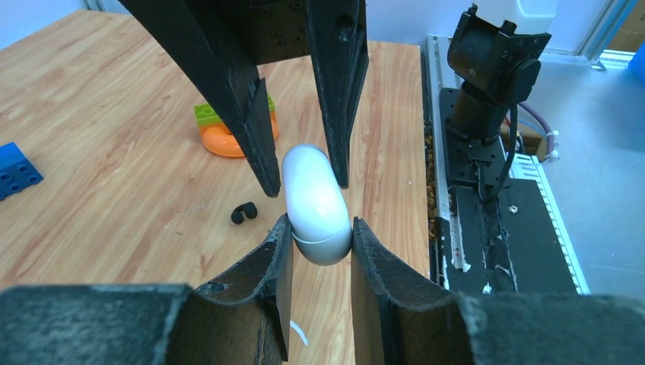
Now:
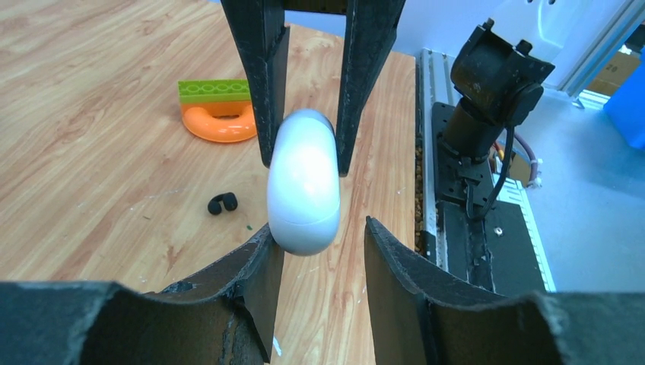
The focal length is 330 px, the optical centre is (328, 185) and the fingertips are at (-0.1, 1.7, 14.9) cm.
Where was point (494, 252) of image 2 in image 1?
[509, 231]
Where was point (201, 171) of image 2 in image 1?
[223, 185]
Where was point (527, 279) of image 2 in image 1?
[546, 254]
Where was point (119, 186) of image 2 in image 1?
[154, 208]
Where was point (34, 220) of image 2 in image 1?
[88, 245]
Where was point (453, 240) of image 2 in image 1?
[468, 223]
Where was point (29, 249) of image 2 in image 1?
[87, 270]
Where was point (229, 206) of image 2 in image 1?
[250, 214]
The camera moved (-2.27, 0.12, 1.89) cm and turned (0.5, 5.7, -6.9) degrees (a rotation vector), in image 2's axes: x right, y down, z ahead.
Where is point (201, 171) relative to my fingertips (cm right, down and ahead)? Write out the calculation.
In image 1: (223, 185)
Lens distortion: small
With the camera's turn undone = (223, 185) rotated by (-0.5, -5.7, 6.9) degrees = (186, 173)
Parallax in x = 186 - 201 = -15 px
Pixels from centre = 186 - 328 = -142 px
Depth = (focal length * move right - pixels from centre * move ahead) / parallax = (330 * (-2.27) - (-142) * 1.89) / (-15) = (-749.1 - (-268.38)) / (-15) = -480.72 / (-15) = 32.0 cm
Right of the camera = (x - centre x) * depth / focal length = (201 - 328) * 32.0 / 330 = -12.3 cm
Down from the camera = (y - centre y) * depth / focal length = (171 - 185) * 32.0 / 330 = -1.4 cm
From the fingertips = (right, down, depth) - fingertips = (-12.3, -1.4, 32.0) - (-0.1, 1.7, 14.9) = (-12.2, -3.1, 17.1) cm
Between the fingers? no
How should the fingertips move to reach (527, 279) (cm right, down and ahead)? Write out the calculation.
In image 1: (546, 254)
Lens distortion: small
With the camera's turn undone = (546, 254) rotated by (-0.5, -5.7, 6.9) degrees = (493, 275)
Parallax in x = 493 - 527 = -34 px
Pixels from centre = 493 - 328 = 165 px
Depth = (focal length * move right - pixels from centre * move ahead) / parallax = (330 * (-2.27) - 165 * 1.89) / (-34) = (-749.1 - 311.85) / (-34) = -1060.95 / (-34) = 31.2 cm
Right of the camera: about 19.1 cm
Down from the camera: about 9.0 cm
From the fingertips = (right, down, depth) - fingertips = (19.1, 9.0, 31.2) - (-0.1, 1.7, 14.9) = (19.2, 7.3, 16.3) cm
Between the fingers? no
